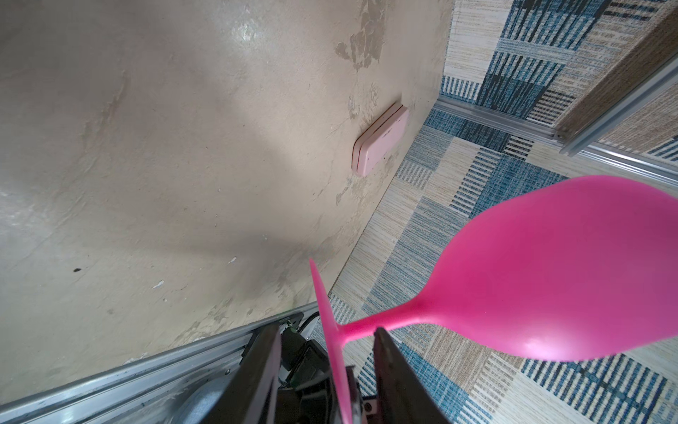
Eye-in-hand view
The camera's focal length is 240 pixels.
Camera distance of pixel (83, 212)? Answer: Approx. 14.4 cm.
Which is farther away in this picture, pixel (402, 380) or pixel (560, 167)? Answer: Pixel (560, 167).
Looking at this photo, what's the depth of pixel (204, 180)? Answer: Approx. 20.3 cm.
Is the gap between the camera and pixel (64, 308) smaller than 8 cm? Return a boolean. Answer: False
